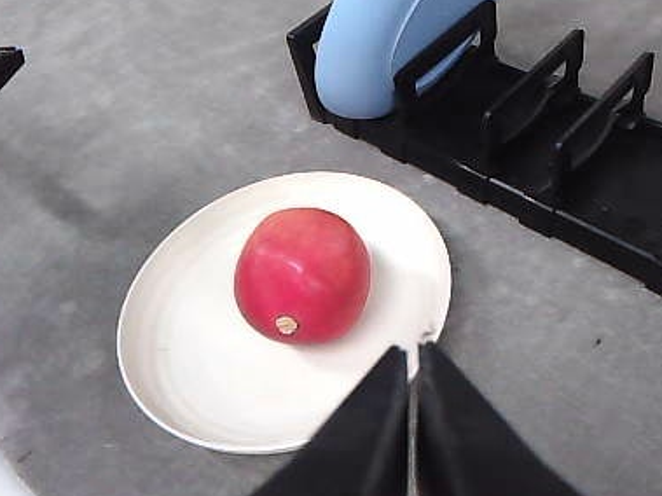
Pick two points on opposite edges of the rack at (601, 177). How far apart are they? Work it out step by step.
True span ≈ 13.2 cm
Opposite edges: (552, 237), (647, 52)
Span in pixels = √((647 - 552)² + (237 - 52)²) = 208 px
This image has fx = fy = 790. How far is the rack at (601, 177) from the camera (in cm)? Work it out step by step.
Distance from the camera = focal length × true span / span in pixels = 790 × 13.2 / 208 = 50.1 cm
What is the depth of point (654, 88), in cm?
59.3
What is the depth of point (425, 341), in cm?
45.1
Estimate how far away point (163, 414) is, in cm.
43.5
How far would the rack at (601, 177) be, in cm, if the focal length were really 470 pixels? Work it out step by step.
Distance from the camera = focal length × true span / span in pixels = 470 × 13.2 / 208 = 29.8 cm
